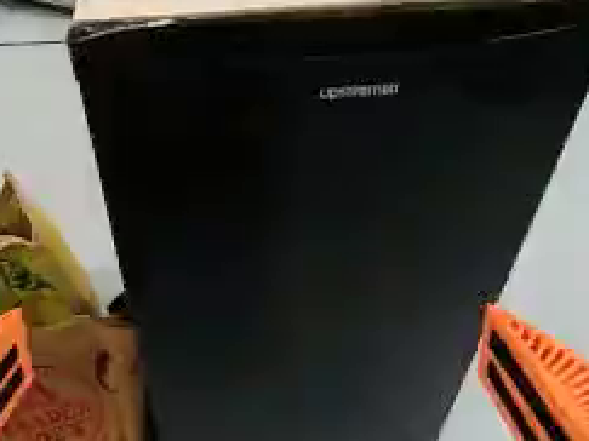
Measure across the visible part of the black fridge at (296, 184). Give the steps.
Physical span ≈ 44.6 cm
Edge pixels: (103, 194), (554, 171)
Span in pixels = √((554 - 103)² + (194 - 171)²) = 452 px
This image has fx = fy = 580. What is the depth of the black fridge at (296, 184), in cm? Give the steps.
Depth = focal length · physical span / span in pixels = 580 · 44.6 / 452 = 57.2 cm
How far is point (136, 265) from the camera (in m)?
0.586
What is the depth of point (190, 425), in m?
0.809
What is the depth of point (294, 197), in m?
0.557
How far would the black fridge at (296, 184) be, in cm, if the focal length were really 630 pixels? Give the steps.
Depth = focal length · physical span / span in pixels = 630 · 44.6 / 452 = 62.2 cm
